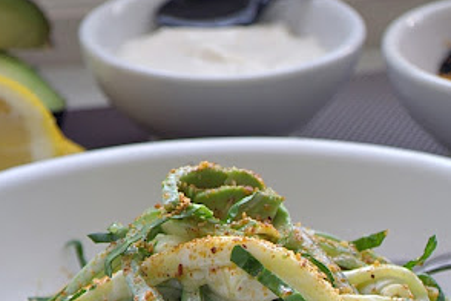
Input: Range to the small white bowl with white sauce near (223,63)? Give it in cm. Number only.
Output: 57.4
